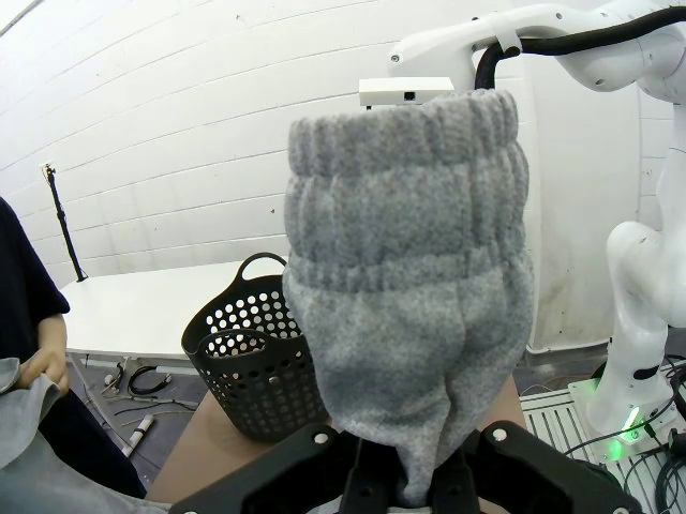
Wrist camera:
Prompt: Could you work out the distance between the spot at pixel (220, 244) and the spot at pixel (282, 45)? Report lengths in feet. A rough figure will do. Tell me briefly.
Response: They're about 3 ft apart.

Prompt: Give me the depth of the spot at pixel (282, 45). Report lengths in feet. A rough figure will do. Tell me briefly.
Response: 5 ft.

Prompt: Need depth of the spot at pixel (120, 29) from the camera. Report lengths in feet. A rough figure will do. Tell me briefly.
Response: Depth: 5 ft.

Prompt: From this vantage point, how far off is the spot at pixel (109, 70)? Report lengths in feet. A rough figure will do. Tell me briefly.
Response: 5 ft from the camera.

